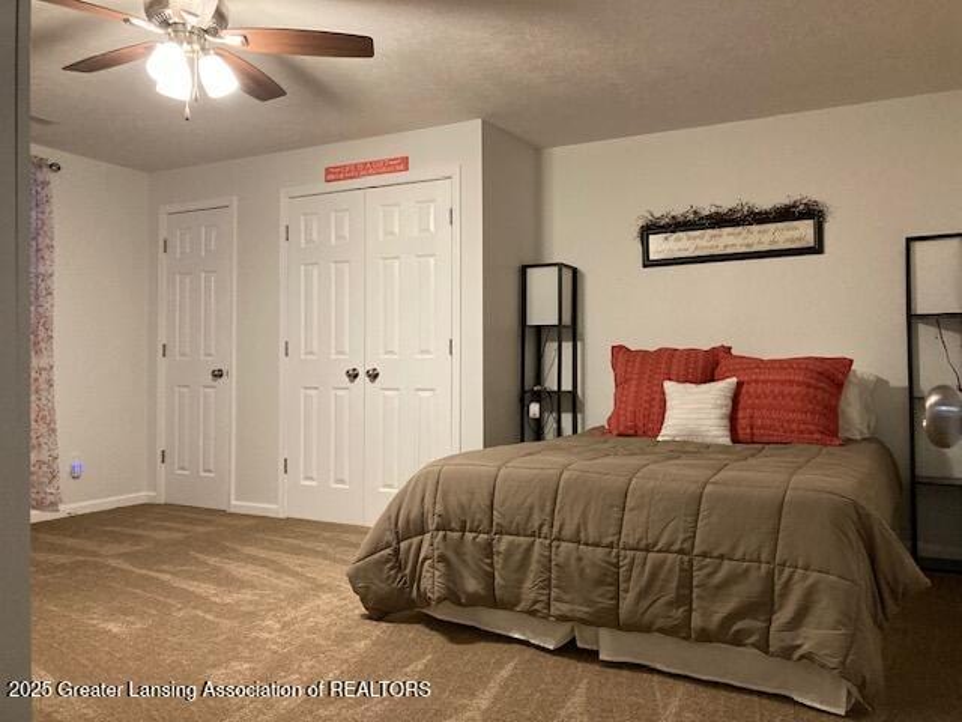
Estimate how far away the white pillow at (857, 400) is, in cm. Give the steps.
Edges: (857, 370), (855, 440)
Real size ≈ 34.3 cm
Size in pixels = √((857 - 855)² + (440 - 370)²) = 70 px
Focal length ≈ 770 px
Distance = focal length × real size / size in pixels = 770 × 34.3 / 70 = 377.3 cm
